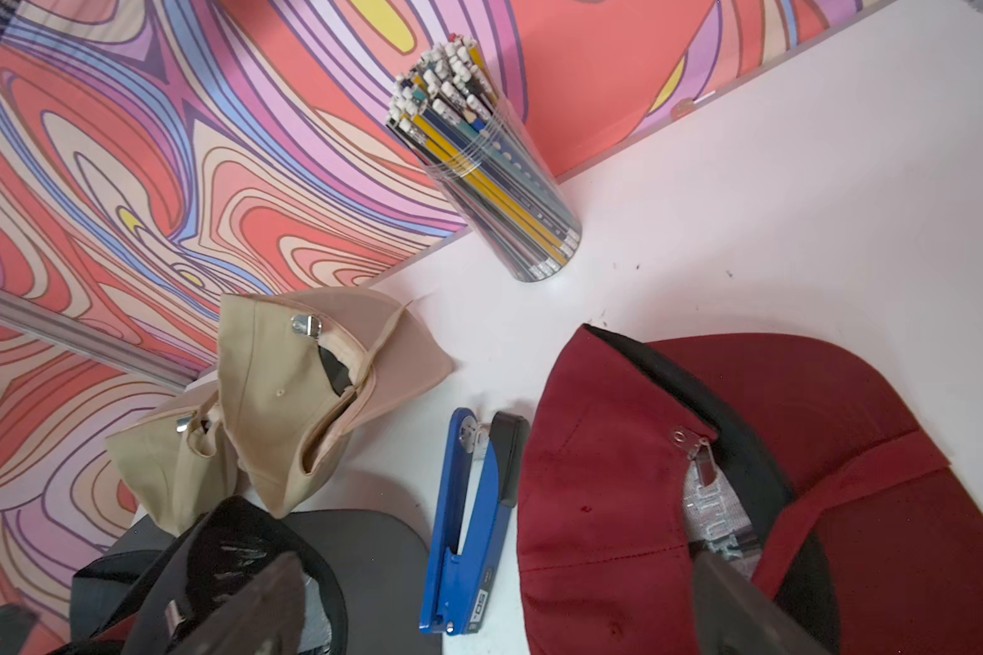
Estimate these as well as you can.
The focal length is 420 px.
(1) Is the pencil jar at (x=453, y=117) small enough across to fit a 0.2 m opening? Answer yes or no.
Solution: yes
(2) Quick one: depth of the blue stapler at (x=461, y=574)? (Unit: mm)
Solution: 303 mm
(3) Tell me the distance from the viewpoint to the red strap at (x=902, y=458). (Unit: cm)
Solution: 21.9 cm
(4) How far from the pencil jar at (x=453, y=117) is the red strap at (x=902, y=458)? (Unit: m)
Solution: 0.323 m
